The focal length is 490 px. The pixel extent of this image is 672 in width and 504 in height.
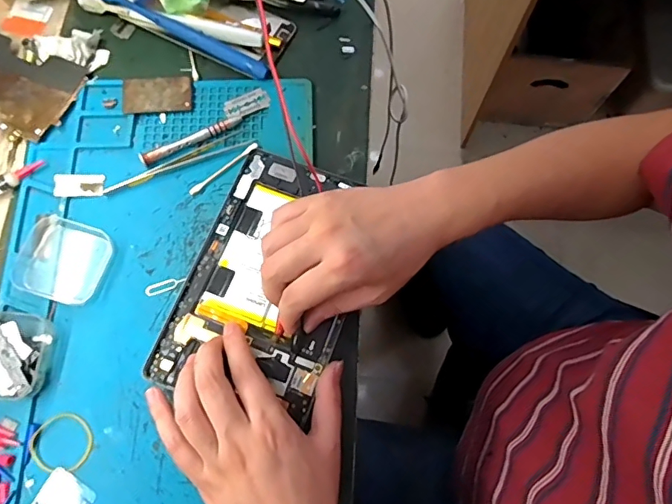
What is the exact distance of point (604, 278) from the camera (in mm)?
1005

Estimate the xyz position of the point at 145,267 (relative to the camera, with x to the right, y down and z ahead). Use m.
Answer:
(-0.155, 0.013, 0.396)

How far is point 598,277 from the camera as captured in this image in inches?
39.79

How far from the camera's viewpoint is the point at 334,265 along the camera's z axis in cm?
31.2

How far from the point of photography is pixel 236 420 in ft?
1.029

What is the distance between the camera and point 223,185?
41.8 cm

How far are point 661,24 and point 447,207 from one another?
1.185 m

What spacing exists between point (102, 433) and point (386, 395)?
2.702 feet

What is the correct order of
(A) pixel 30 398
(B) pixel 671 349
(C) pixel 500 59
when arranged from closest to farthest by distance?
(B) pixel 671 349, (A) pixel 30 398, (C) pixel 500 59

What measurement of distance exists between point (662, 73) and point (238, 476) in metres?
1.296

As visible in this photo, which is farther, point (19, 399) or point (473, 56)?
point (473, 56)

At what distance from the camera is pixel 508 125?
4.310 ft

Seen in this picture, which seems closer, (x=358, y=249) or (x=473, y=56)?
(x=358, y=249)

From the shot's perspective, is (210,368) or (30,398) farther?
(30,398)

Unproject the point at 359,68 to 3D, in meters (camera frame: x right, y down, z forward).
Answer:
(0.022, -0.174, 0.460)

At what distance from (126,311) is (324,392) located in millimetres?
171

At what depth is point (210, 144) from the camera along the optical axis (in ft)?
1.404

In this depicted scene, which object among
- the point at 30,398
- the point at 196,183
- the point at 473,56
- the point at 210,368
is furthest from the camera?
the point at 473,56

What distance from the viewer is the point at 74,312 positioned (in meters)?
0.381

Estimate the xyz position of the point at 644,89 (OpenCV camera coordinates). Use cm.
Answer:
(74.2, -39.0, 116.8)

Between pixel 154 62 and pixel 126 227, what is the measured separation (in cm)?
17.1

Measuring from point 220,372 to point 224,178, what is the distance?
0.172 meters

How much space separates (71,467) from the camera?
0.346 metres
